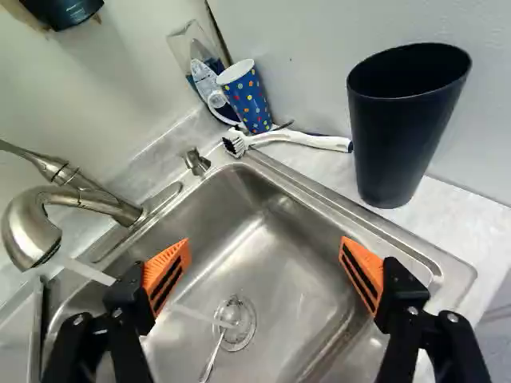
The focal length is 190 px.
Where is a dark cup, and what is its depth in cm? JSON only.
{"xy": [409, 120], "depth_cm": 14.8}
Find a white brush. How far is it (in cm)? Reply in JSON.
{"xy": [299, 139], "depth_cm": 38.8}
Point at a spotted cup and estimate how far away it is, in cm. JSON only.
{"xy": [246, 97], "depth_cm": 39.5}
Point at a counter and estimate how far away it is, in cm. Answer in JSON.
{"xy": [459, 231], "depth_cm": 21.7}
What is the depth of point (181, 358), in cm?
43.6
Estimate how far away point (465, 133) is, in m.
0.200
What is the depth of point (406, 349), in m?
0.085
